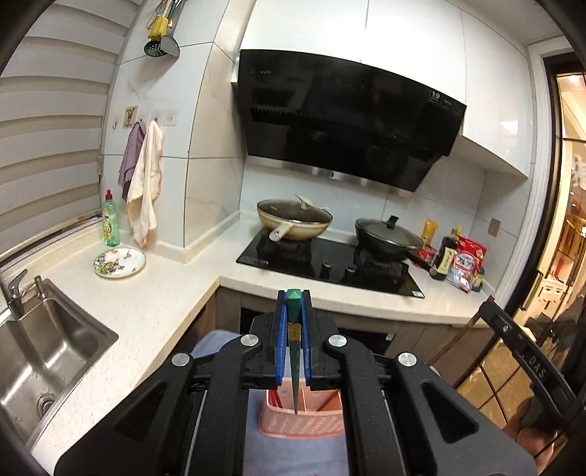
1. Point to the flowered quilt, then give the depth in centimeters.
This image doesn't seem to have a flowered quilt in it.
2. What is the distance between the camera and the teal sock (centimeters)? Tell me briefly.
I can't spot any teal sock.
